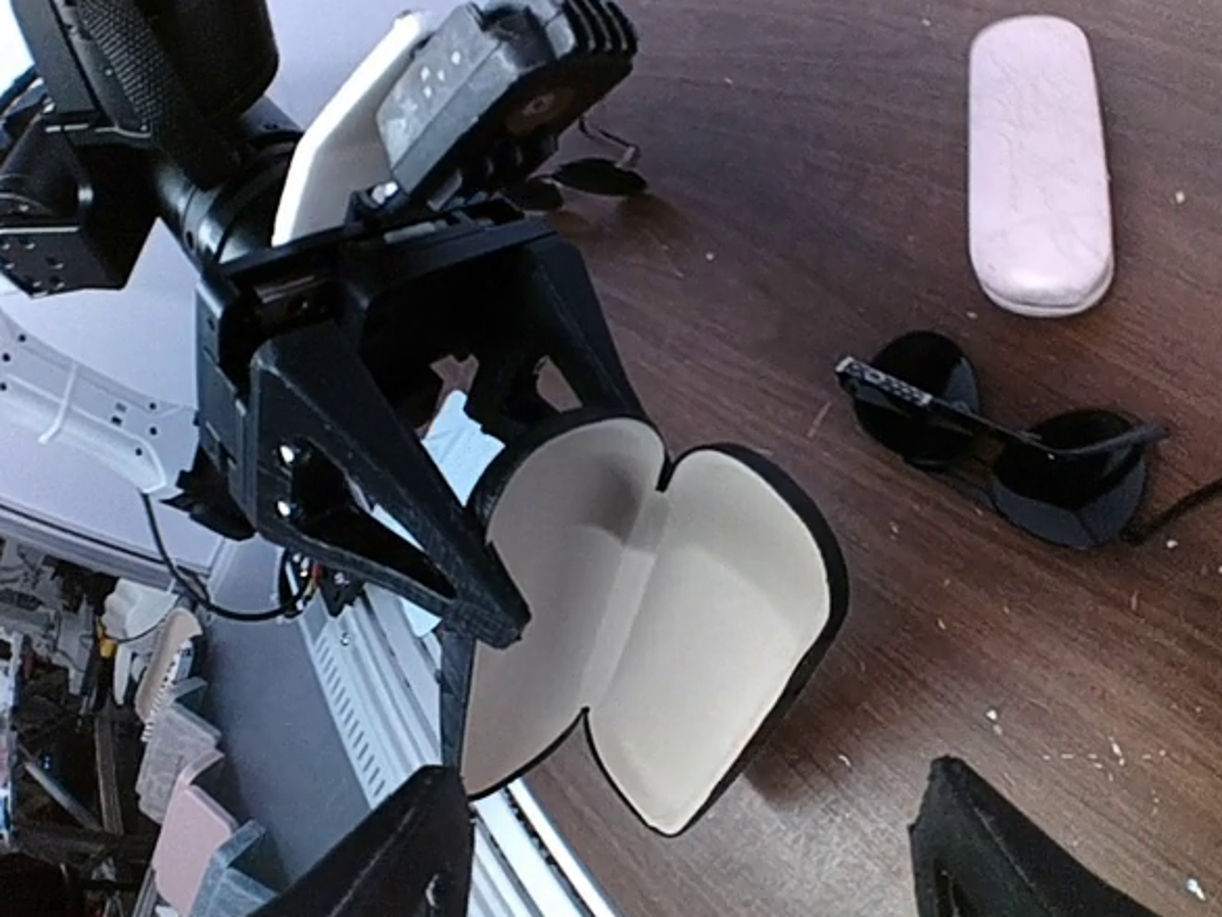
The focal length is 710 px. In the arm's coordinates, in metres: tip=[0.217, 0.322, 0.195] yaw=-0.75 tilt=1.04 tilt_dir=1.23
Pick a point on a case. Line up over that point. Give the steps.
Case: at (684, 585)
Where the gripper would land: (974, 766)
Offset right in the image ~ -0.049 m
Offset up in the image ~ 0.058 m
Image right, in the arm's axes = (cos(yaw), sin(yaw)) = (cos(-0.75), sin(-0.75)) = (0.732, -0.682)
Image up, in the arm's axes = (-sin(yaw), cos(yaw)) = (0.682, 0.732)
Move = offset right * image right + offset up * image up = -0.049 * (0.732, -0.682) + 0.058 * (0.682, 0.732) = (0.004, 0.076) m
Target = tip + move = (0.217, 0.322) + (0.004, 0.076) = (0.221, 0.398) m
Length of the move = sqrt(0.004**2 + 0.076**2) = 0.076 m
Lined up to begin with (within 0.02 m)? 0.076 >= 0.02, so no
